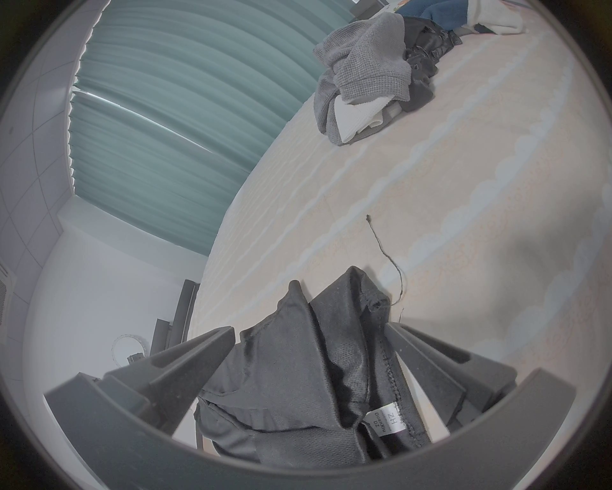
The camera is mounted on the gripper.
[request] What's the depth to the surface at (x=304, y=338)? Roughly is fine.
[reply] About 14 cm
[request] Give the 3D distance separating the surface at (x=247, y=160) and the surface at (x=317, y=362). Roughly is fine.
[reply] About 164 cm
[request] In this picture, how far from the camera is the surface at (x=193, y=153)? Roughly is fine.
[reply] About 125 cm
